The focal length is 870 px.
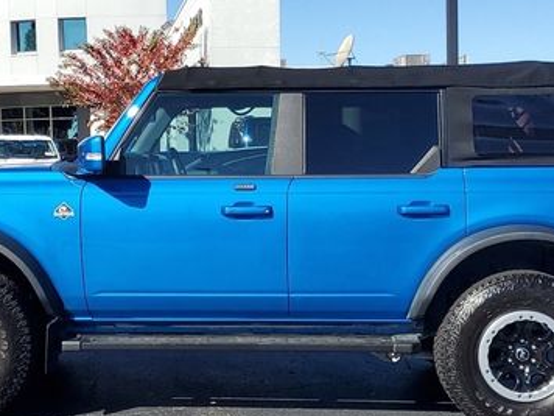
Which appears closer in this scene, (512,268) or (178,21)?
(512,268)

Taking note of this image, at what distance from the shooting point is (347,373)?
6227mm

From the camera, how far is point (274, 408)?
5376mm

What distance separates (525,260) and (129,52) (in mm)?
25426

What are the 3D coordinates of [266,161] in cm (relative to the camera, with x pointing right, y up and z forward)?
(-6, 27, 503)

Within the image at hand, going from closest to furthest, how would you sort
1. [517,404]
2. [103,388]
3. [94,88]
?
1. [517,404]
2. [103,388]
3. [94,88]

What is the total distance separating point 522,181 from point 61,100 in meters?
35.8

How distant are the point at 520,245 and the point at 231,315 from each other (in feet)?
5.55

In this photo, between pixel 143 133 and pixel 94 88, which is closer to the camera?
pixel 143 133

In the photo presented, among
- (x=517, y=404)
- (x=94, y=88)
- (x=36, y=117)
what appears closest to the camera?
(x=517, y=404)

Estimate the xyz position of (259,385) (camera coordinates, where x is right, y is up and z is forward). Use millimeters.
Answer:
(-122, -1207, 5884)

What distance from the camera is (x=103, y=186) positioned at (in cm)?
490

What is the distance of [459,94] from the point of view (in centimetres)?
506

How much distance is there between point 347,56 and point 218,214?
2.85 m

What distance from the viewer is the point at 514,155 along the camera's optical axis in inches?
197

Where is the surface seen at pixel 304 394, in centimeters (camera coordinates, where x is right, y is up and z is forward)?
(18, -123, 568)

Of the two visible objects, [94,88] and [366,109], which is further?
[94,88]

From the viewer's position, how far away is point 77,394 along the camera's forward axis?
18.5 feet

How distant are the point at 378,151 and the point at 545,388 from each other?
1.61 meters

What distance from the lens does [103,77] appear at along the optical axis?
96.7 feet

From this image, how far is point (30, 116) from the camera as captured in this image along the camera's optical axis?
3939 cm

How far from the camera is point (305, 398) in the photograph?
561 cm

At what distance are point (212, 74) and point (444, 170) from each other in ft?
4.76
